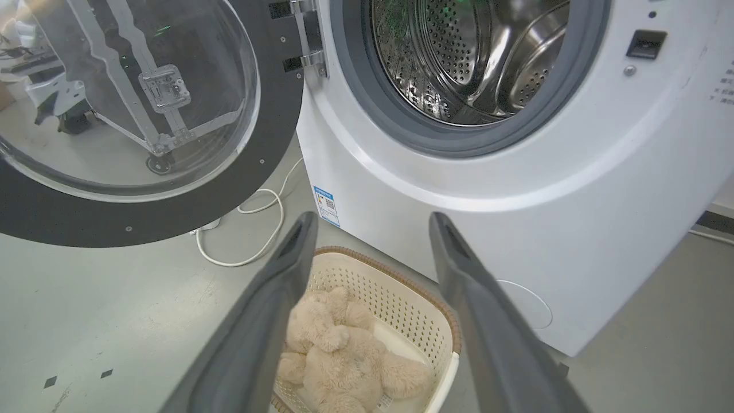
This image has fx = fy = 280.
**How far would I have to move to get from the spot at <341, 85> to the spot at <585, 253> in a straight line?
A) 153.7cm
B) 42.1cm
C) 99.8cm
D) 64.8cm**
B)

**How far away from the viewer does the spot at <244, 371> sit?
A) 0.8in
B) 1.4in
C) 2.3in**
C)

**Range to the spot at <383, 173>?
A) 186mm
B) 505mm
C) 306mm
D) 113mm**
B)

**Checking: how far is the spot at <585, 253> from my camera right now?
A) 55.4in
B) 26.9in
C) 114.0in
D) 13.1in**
D)

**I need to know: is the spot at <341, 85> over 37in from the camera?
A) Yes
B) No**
B)

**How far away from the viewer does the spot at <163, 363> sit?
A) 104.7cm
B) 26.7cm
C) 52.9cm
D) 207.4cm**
C)

